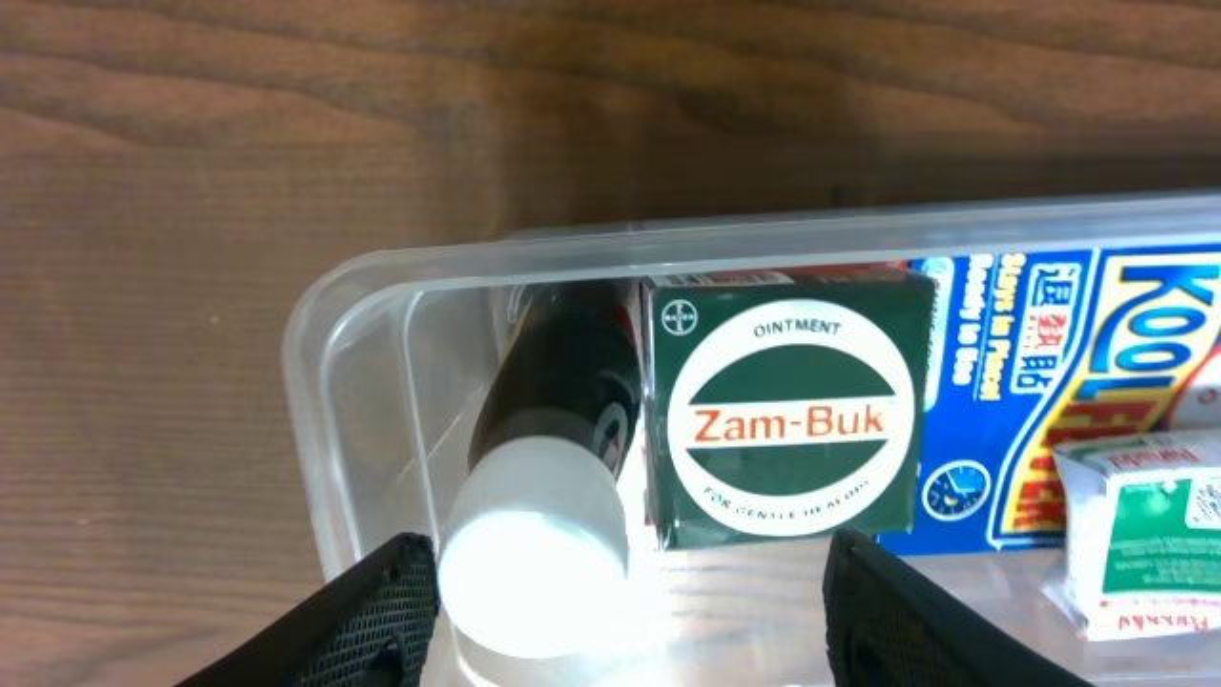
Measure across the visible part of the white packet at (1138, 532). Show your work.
Real size ≈ 5.5 cm
Opposite edges: (1138, 436), (1138, 636)
Apparent size = 636 − 436 = 200 px
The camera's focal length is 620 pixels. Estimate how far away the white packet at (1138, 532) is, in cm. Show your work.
Depth = focal length × real size / apparent size = 620 × 5.5 / 200 = 17.1 cm
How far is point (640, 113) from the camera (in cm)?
18.5
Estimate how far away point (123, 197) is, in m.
0.194
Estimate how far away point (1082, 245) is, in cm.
16.2
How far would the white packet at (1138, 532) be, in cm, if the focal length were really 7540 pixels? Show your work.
Depth = focal length × real size / apparent size = 7540 × 5.5 / 200 = 207.3 cm
